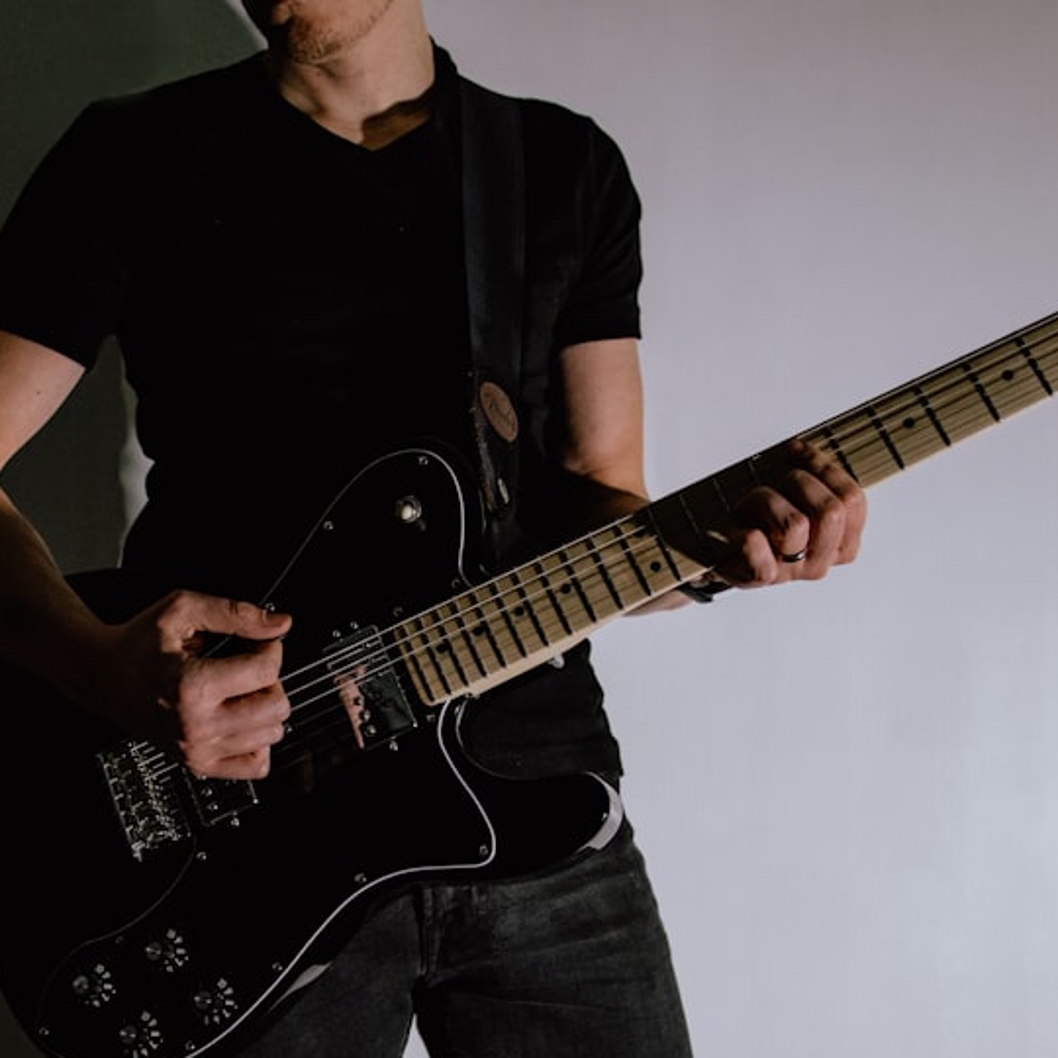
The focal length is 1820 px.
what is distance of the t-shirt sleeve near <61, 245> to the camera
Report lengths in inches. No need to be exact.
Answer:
43 inches
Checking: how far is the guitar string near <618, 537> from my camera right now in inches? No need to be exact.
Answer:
42 inches
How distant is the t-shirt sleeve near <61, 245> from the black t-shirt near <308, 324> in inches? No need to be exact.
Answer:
6 inches
